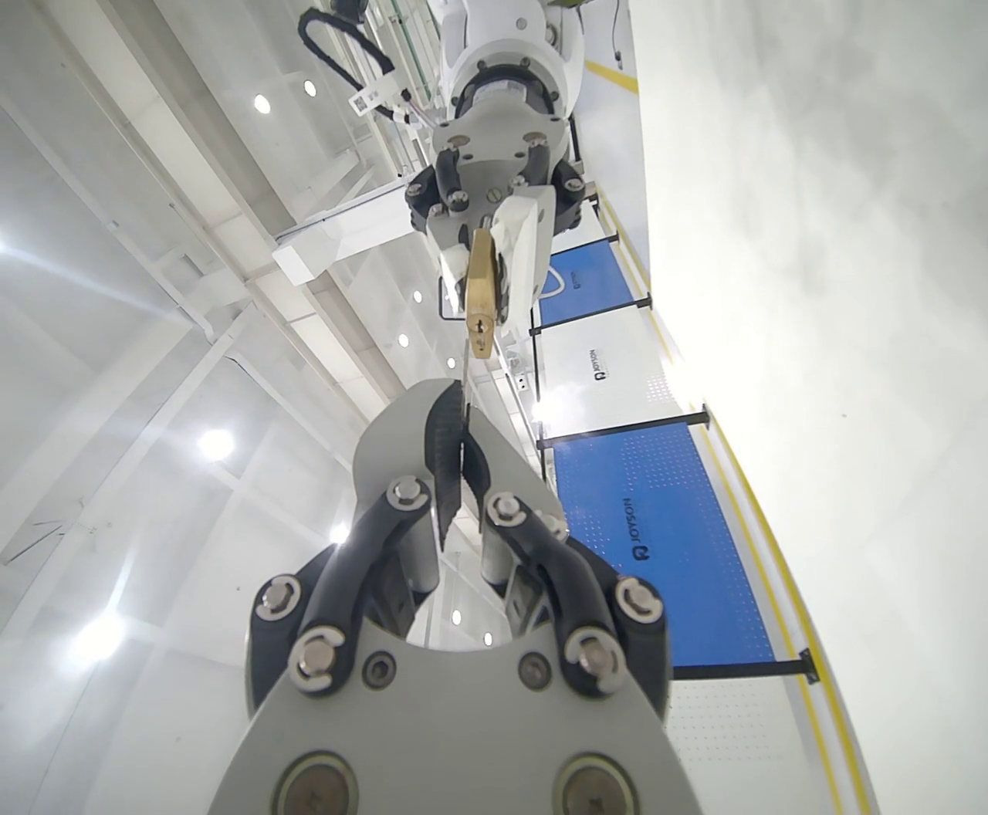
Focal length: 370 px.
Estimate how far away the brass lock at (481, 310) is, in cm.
14.7
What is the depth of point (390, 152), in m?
4.75
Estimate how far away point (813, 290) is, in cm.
24.6
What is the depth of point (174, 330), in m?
2.60
